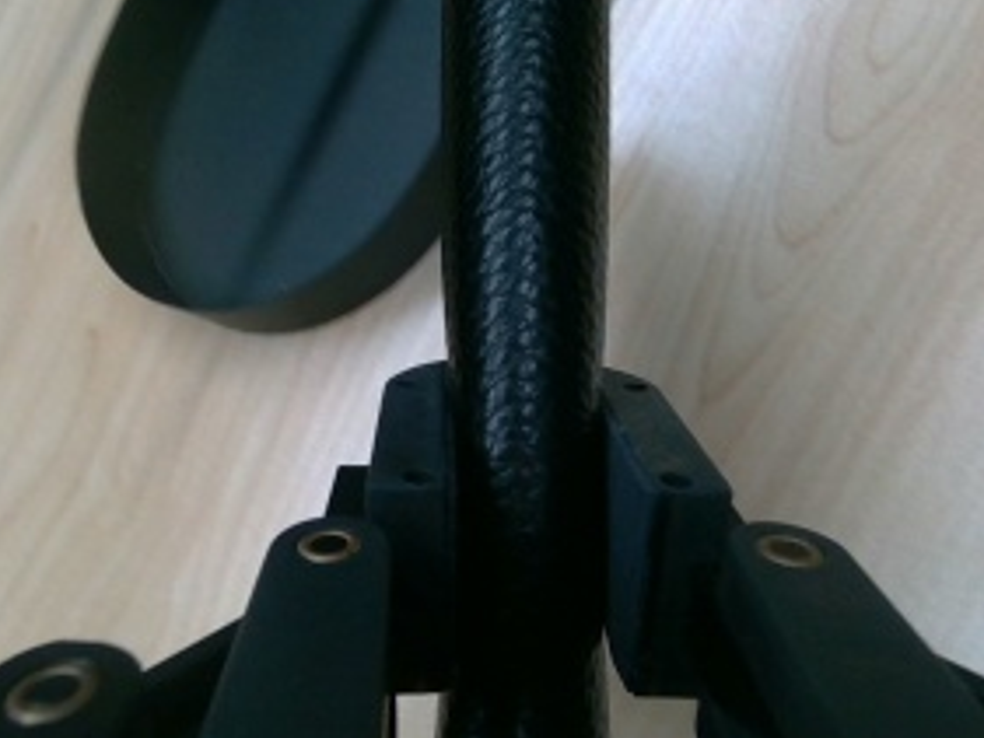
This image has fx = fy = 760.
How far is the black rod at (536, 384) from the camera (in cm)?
9.3
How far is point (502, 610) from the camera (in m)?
0.089
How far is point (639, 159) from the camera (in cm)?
22.1
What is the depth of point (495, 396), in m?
0.092
